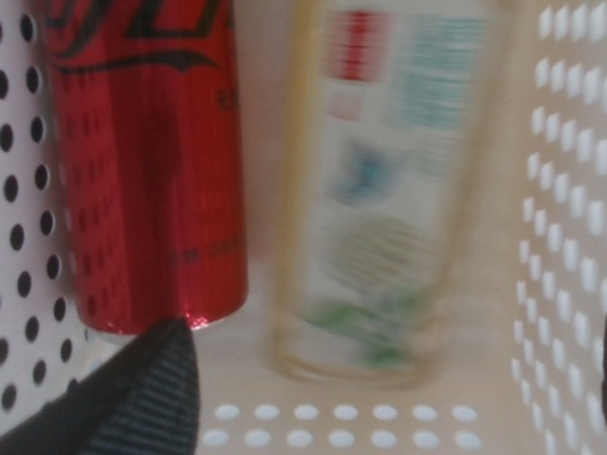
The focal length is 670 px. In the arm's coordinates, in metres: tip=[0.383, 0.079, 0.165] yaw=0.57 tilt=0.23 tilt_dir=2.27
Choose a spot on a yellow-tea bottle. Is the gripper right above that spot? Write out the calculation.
Yellow-tea bottle: pixel (392, 158)
Going straight down, the gripper lands at: (409, 229)
Offset right in the image ~ -0.005 m
Offset up in the image ~ 0.025 m
Image right, in the arm's axes = (cos(yaw), sin(yaw)) = (cos(0.57), sin(0.57)) = (0.842, 0.540)
Image up, in the arm's axes = (-sin(yaw), cos(yaw)) = (-0.540, 0.842)
Move = offset right * image right + offset up * image up = -0.005 * (0.842, 0.540) + 0.025 * (-0.540, 0.842) = (-0.018, 0.018) m
New position = tip + move = (0.383, 0.079) + (-0.018, 0.018) = (0.365, 0.097) m
Distance to move = sqrt((-0.018)**2 + 0.018**2) = 0.025 m
Lined up (within 0.02 m)? 0.025 >= 0.02, so no
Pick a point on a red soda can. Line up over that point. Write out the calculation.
Red soda can: pixel (141, 115)
Going straight down, the gripper lands at: (409, 229)
Offset right in the image ~ -0.076 m
Offset up in the image ~ 0.042 m
Image right, in the arm's axes = (cos(yaw), sin(yaw)) = (cos(0.57), sin(0.57)) = (0.842, 0.540)
Image up, in the arm's axes = (-sin(yaw), cos(yaw)) = (-0.540, 0.842)
Move = offset right * image right + offset up * image up = -0.076 * (0.842, 0.540) + 0.042 * (-0.540, 0.842) = (-0.087, -0.006) m
New position = tip + move = (0.383, 0.079) + (-0.087, -0.006) = (0.296, 0.073) m
Distance to move = sqrt((-0.087)**2 + (-0.006)**2) = 0.087 m
Lined up already (within 0.02 m)? 0.087 >= 0.02, so no
